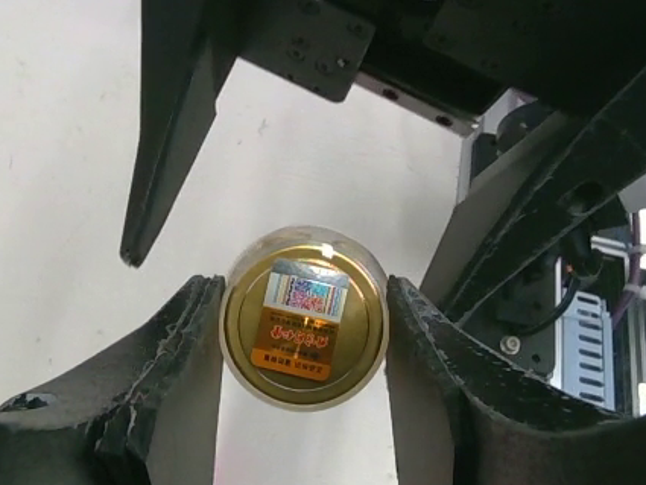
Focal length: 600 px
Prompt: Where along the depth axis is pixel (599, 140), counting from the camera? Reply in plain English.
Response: The depth is 0.133m.

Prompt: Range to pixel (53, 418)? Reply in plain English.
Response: Roughly 0.061m from the viewpoint.

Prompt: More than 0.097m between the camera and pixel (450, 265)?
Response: Yes

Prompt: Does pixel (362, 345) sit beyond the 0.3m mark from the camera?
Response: No

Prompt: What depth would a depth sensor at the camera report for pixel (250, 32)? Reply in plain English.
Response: Around 0.182m.

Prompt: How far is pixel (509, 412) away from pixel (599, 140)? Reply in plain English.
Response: Around 0.087m.

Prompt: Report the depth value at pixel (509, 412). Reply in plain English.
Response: I'd estimate 0.069m.

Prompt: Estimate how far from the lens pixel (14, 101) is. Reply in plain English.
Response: The camera is 0.468m from pixel (14, 101).

